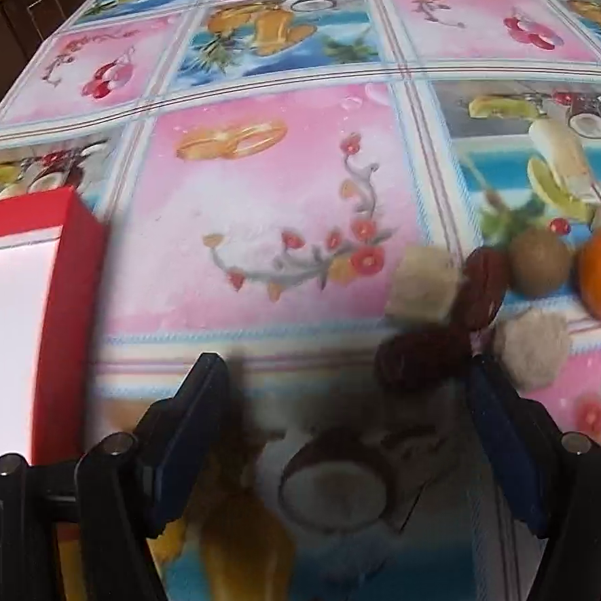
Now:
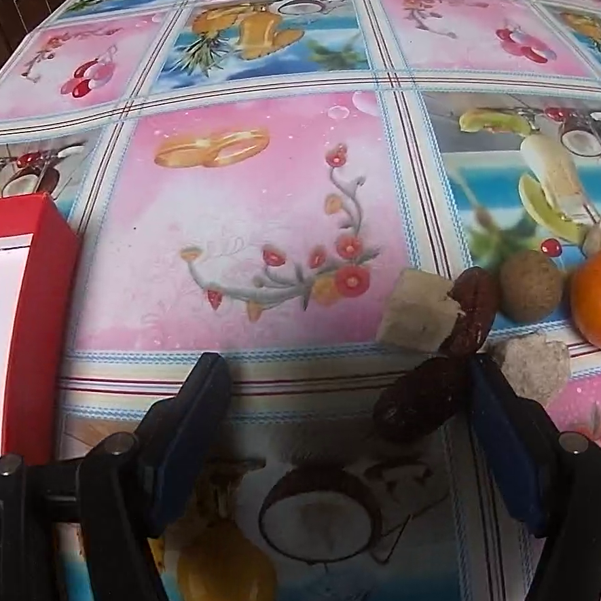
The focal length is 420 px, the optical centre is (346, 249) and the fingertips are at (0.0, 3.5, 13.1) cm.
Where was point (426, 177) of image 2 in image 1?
[437, 162]
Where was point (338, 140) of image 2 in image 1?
[352, 129]
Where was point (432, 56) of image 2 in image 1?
[442, 46]
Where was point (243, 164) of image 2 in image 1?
[261, 154]
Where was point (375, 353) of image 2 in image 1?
[391, 329]
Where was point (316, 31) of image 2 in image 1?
[328, 26]
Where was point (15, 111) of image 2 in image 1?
[38, 113]
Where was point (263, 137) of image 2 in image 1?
[280, 129]
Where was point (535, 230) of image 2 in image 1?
[544, 210]
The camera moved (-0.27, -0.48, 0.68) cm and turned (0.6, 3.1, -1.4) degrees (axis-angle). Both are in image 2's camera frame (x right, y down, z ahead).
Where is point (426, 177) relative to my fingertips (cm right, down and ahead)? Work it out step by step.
In image 1: (437, 162)
Lens distortion: too large to triangulate
Depth ≈ 16.7 cm
Right of the camera = (x - centre x) · depth / focal length = (426 - 346) · 16.7 / 420 = 3.2 cm
Down from the camera = (y - centre y) · depth / focal length = (177 - 249) · 16.7 / 420 = -2.9 cm
From the fingertips = (right, down, depth) - fingertips = (3.2, -2.9, 16.7) - (0.0, 3.5, 13.1) = (3.2, -6.4, 3.6) cm
Would closing now pinch that exact spot? no
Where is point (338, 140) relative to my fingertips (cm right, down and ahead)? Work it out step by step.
In image 1: (352, 129)
Lens distortion: small
Corrected for the turn = (352, 129) rotated by (-0.6, -3.1, 1.4) degrees = (332, 134)
Shift in x = 332 - 338 = -6 px, too small to triangulate
Depth ≈ 17.8 cm
Right of the camera ≈ -0.4 cm
Down from the camera ≈ -4.8 cm
From the fingertips = (right, down, depth) - fingertips = (-0.4, -4.8, 17.8) - (0.0, 3.5, 13.1) = (-0.4, -8.3, 4.7) cm
Would closing now pinch that exact spot? no
